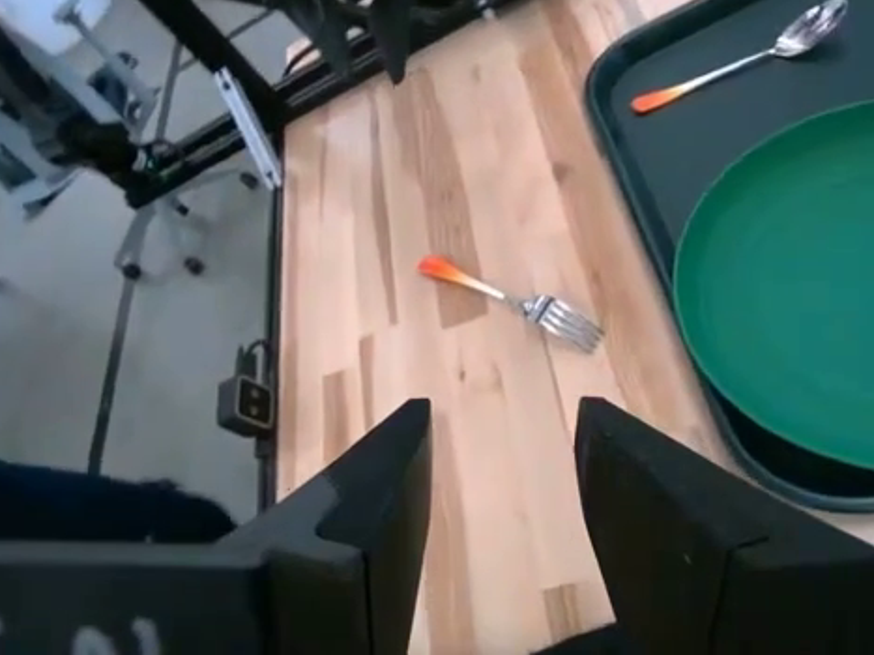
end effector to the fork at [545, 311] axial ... 37.0 cm
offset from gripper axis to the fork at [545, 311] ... 6.8 cm right, 10.7 cm down
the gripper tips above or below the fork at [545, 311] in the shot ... below
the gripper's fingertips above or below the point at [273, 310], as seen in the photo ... below
